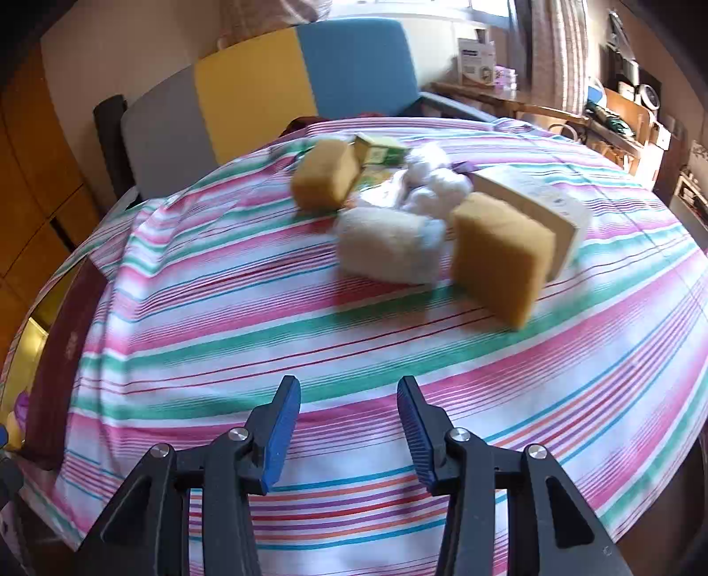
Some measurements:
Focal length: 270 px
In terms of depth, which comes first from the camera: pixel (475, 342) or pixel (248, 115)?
pixel (475, 342)
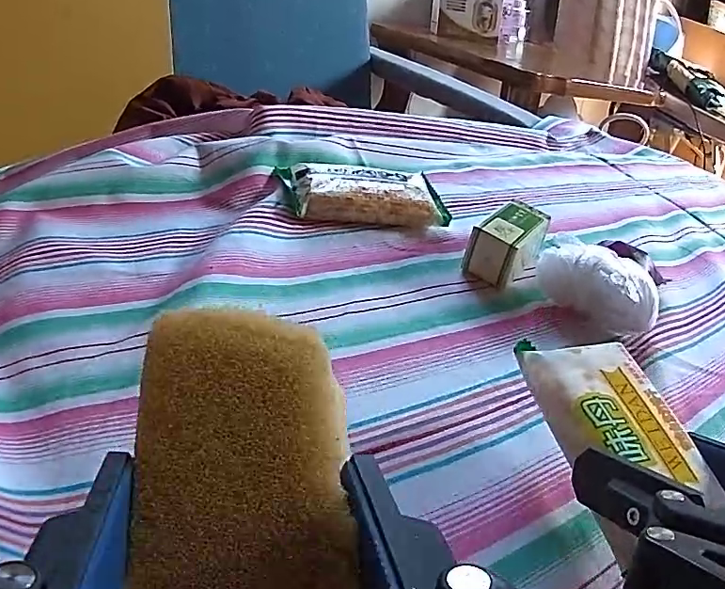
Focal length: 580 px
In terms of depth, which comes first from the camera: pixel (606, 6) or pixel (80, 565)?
pixel (80, 565)
